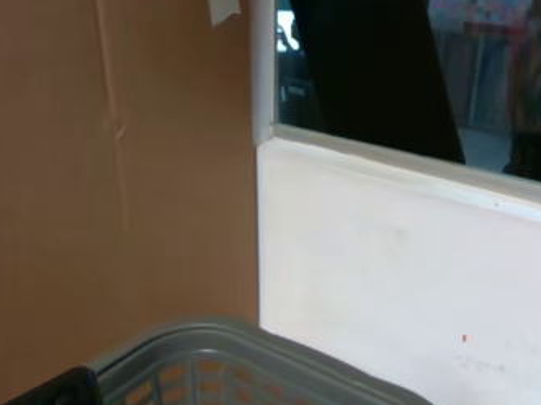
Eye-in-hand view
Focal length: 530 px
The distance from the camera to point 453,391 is 68.8 cm.
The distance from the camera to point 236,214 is 79.8 cm.
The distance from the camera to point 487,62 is 58.8 cm.
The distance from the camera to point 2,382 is 58.6 cm.
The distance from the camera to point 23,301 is 58.1 cm.
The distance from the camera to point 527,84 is 56.4 cm.
